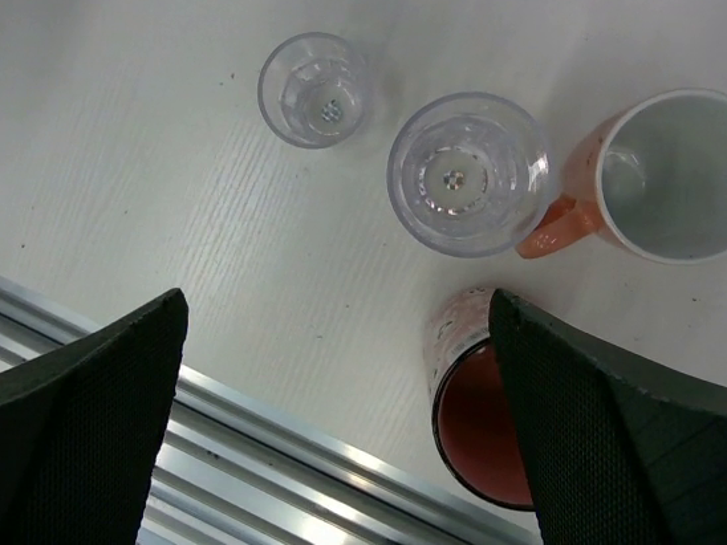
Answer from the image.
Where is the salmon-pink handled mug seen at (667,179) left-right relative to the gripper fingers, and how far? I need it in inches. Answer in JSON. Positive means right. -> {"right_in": 7.8}
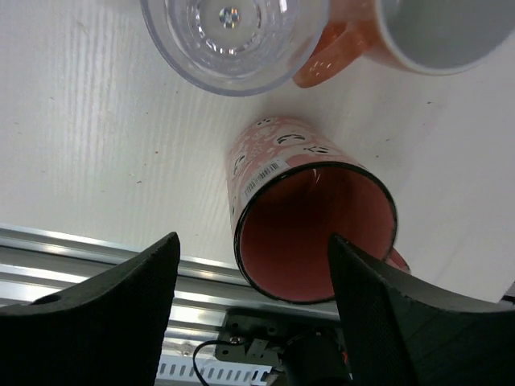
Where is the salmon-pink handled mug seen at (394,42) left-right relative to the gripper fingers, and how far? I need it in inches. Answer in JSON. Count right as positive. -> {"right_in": 2.5}
